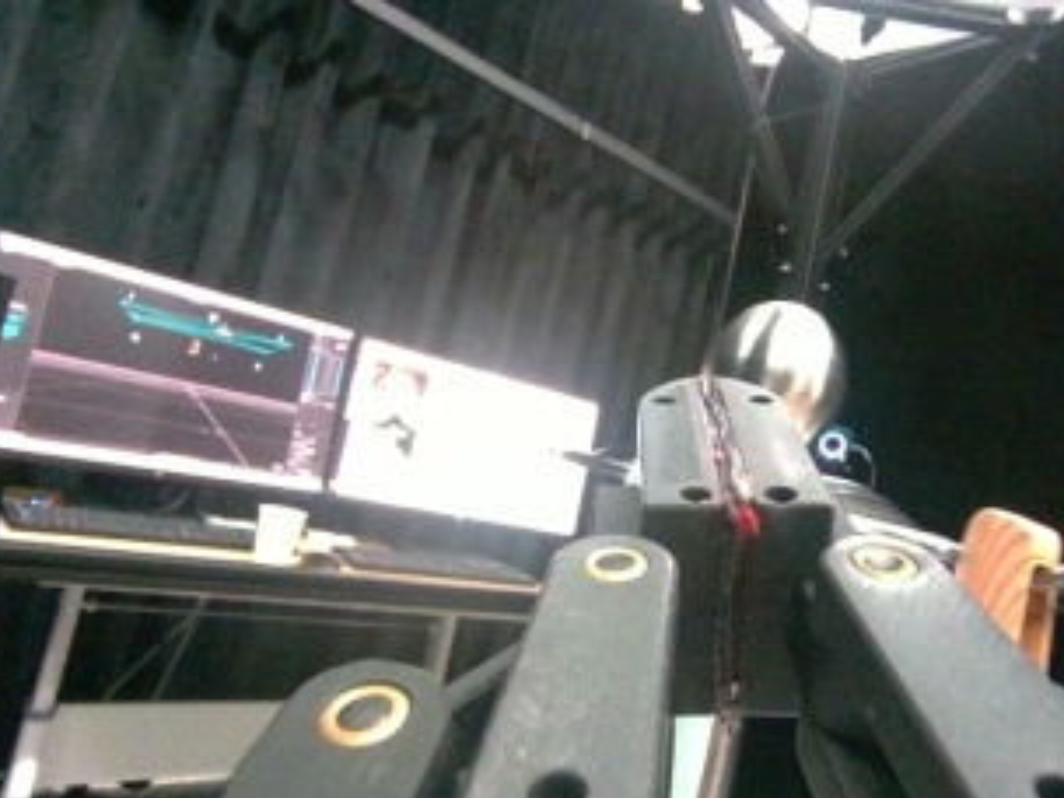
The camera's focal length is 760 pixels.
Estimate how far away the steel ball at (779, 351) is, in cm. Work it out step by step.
True size ≈ 3.0 cm
Endpoints: (735, 319), (842, 397)
Size in pixels = √((842 - 735)² + (397 - 319)²) = 132 px
Depth = focal length · true size / size in pixels = 760 · 3.0 / 132 = 17.3 cm
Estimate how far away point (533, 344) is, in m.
2.351
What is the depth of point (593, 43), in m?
2.416
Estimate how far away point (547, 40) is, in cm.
231.0
